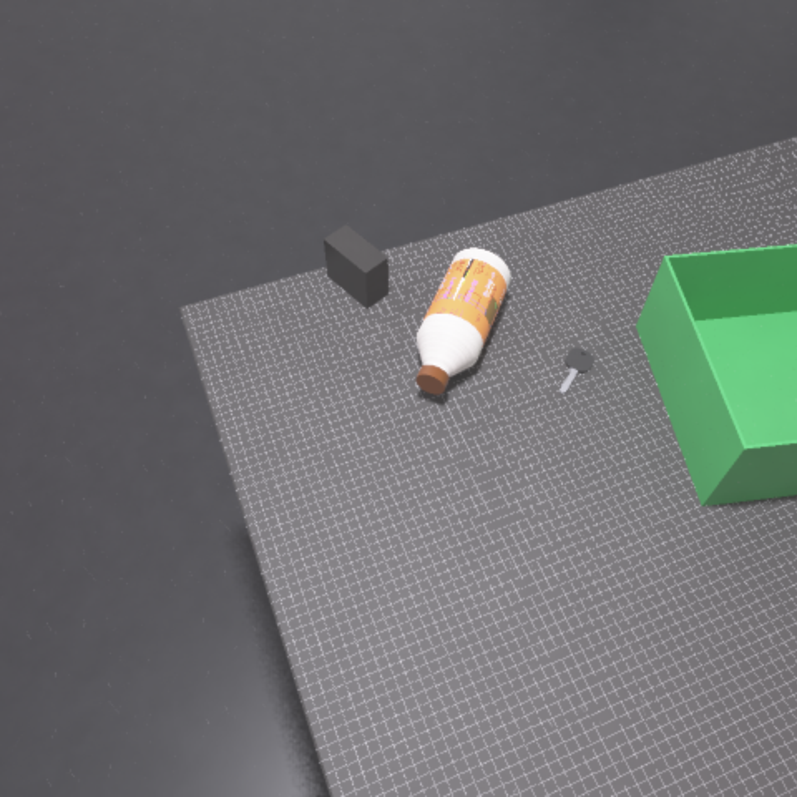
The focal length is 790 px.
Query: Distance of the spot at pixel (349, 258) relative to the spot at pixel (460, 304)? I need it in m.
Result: approximately 0.132 m
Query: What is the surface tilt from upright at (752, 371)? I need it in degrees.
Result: approximately 90 degrees
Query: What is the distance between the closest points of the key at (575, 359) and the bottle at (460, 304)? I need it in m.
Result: approximately 0.085 m
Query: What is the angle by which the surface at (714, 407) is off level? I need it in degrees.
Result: approximately 90 degrees
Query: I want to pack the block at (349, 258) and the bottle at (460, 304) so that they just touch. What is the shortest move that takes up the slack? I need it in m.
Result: approximately 0.058 m
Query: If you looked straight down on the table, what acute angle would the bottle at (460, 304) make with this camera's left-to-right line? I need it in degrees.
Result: approximately 68 degrees
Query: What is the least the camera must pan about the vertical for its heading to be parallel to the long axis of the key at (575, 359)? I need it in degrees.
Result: approximately 31 degrees
